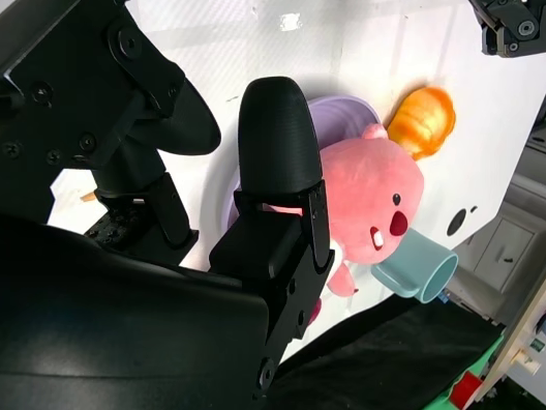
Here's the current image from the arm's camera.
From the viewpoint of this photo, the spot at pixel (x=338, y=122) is 36.8 cm away.
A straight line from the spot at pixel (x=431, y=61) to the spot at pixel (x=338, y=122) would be 15.7 cm long.
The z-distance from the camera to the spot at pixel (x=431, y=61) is 44.0 cm.
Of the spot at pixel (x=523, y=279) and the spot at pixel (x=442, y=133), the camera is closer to the spot at pixel (x=442, y=133).
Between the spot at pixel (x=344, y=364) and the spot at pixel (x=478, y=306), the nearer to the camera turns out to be the spot at pixel (x=344, y=364).
